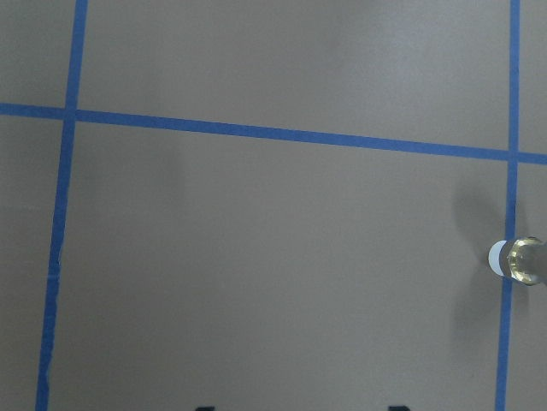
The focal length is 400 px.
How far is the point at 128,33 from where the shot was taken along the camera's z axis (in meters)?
0.347

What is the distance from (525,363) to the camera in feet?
1.202

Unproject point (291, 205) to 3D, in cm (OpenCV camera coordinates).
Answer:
(1.6, -0.2, 35.4)

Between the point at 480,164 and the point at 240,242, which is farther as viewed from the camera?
the point at 480,164

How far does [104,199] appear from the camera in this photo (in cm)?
33.9

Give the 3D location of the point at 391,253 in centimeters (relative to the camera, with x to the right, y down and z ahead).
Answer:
(10.7, 4.1, 36.0)

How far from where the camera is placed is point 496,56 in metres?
0.377

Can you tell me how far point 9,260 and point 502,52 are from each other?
482mm

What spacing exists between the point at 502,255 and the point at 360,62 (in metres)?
0.215

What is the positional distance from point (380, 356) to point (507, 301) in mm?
130

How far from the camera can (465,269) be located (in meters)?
0.365

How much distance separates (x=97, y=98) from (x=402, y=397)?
0.376 metres

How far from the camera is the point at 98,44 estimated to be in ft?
1.128

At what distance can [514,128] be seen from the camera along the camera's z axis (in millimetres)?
376

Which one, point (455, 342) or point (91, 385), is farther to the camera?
point (455, 342)

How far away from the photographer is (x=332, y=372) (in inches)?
13.79

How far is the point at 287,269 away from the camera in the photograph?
351mm

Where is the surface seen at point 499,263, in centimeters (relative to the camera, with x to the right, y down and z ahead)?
(20.1, 5.0, 35.3)

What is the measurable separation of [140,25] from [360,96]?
20.5cm

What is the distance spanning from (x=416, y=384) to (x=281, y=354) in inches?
4.95
